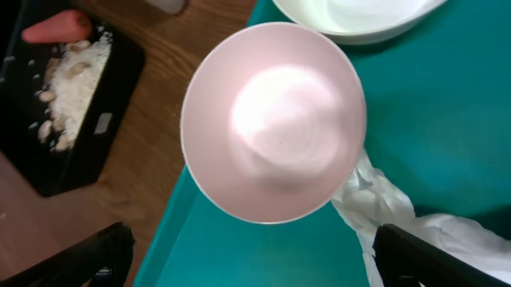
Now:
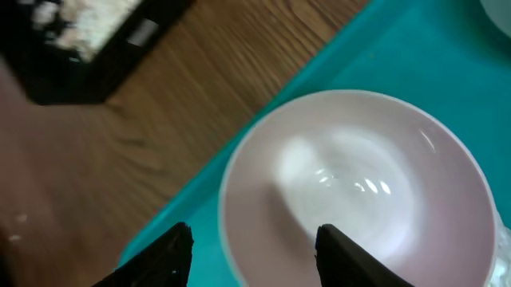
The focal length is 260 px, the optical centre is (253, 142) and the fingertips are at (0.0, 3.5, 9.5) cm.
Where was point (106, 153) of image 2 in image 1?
[106, 218]
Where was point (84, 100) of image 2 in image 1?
[78, 183]
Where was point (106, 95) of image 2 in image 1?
[97, 175]
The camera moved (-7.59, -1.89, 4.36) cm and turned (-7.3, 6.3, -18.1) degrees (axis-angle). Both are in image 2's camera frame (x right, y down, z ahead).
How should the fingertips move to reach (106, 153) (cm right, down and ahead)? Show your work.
Match in image 1: (106, 218)
Lens distortion: small
Corrected for the turn = (106, 218) rotated by (7.3, -6.3, 18.1) degrees = (57, 132)
Parallax in x = 57 - 106 = -49 px
Pixels from centre = 57 - 253 = -196 px
Depth = (focal length * move right - pixels from centre * move ahead) / parallax = (260 * (-7.59) - (-196) * 4.36) / (-49) = (-1973.4 - (-854.56)) / (-49) = -1118.84 / (-49) = 22.8 cm
Right of the camera = (x - centre x) * depth / focal length = (106 - 253) * 22.8 / 260 = -12.9 cm
Down from the camera = (y - centre y) * depth / focal length = (153 - 142) * 22.8 / 260 = 1.0 cm
From the fingertips = (right, down, depth) - fingertips = (-12.9, 1.0, 22.8) - (0.0, 3.5, 9.5) = (-12.9, -2.5, 13.3) cm
Between the fingers? no
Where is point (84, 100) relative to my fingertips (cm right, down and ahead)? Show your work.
Match in image 1: (78, 183)
Lens distortion: small
Corrected for the turn = (78, 183) rotated by (7.3, -6.3, 18.1) degrees = (34, 86)
Parallax in x = 34 - 84 = -50 px
Pixels from centre = 34 - 253 = -219 px
Depth = (focal length * move right - pixels from centre * move ahead) / parallax = (260 * (-7.59) - (-219) * 4.36) / (-50) = (-1973.4 - (-954.84)) / (-50) = -1018.56 / (-50) = 20.4 cm
Right of the camera: about -13.4 cm
Down from the camera: about -3.4 cm
From the fingertips = (right, down, depth) - fingertips = (-13.4, -3.4, 20.4) - (0.0, 3.5, 9.5) = (-13.4, -6.9, 10.9) cm
Between the fingers? no
